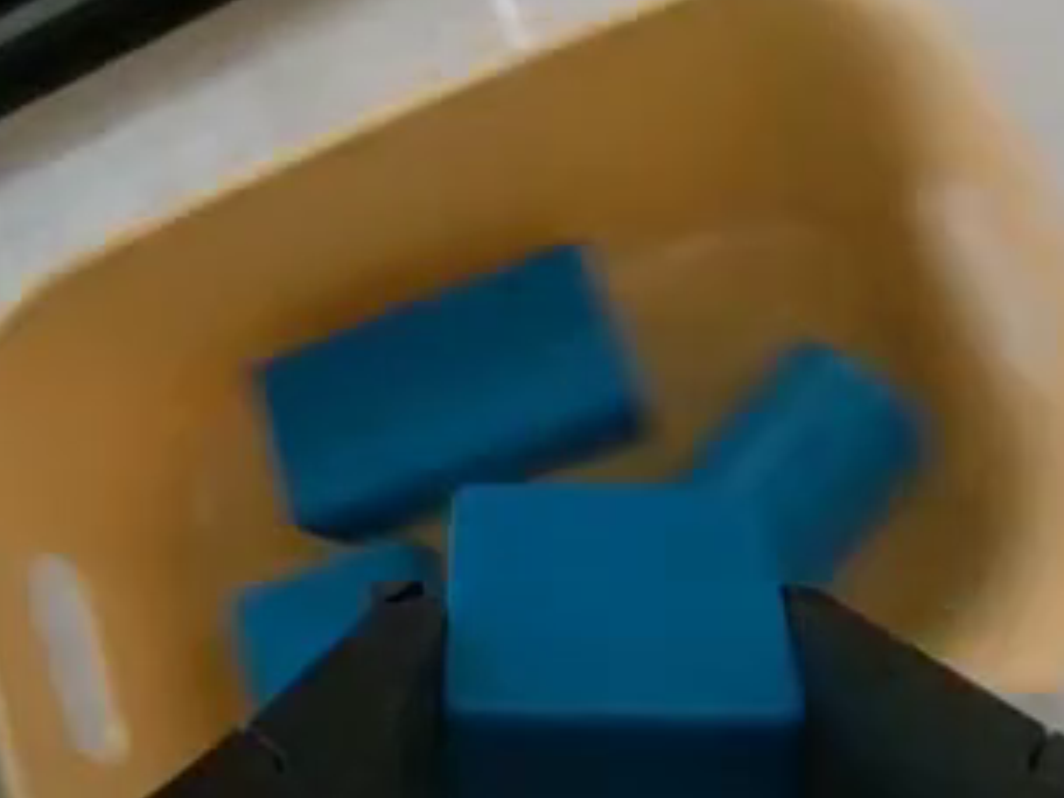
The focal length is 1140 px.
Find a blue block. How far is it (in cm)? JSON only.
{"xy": [470, 390], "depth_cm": 19.9}
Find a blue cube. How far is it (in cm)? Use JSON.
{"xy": [617, 659], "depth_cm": 10.1}
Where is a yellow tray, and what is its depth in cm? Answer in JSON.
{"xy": [757, 141], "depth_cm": 19.5}
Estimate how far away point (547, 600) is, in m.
0.106
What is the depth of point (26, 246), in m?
0.258
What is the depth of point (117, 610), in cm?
20.1
